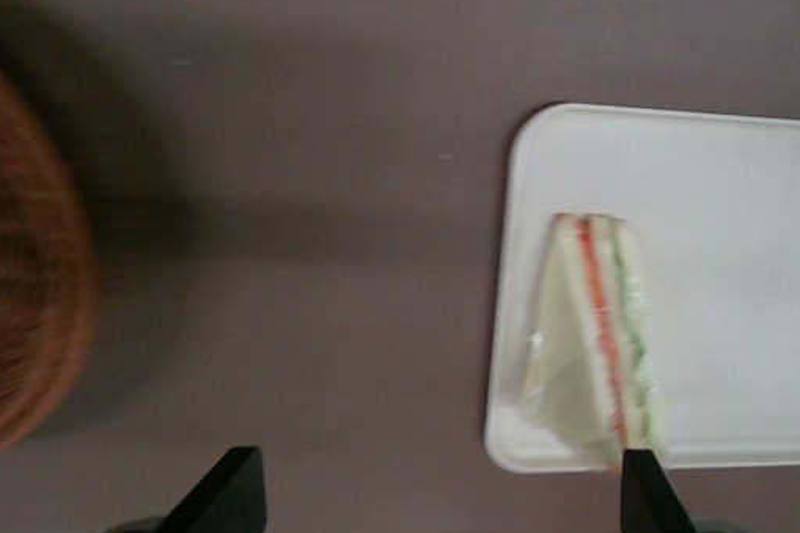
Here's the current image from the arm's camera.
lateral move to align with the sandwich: Right by 7 centimeters
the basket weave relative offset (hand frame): Left by 21 centimeters; up by 1 centimeter; forward by 15 centimeters
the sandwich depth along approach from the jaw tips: 17 centimeters
